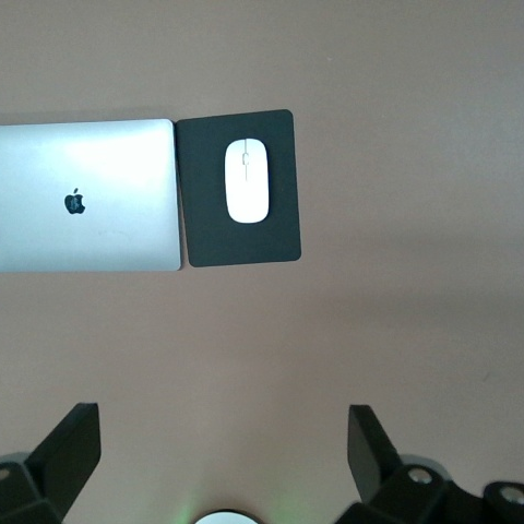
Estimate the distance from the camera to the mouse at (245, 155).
about 569 mm
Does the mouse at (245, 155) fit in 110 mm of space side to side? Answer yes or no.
yes
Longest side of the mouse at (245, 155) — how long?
about 113 mm
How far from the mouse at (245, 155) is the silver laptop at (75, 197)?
about 249 mm
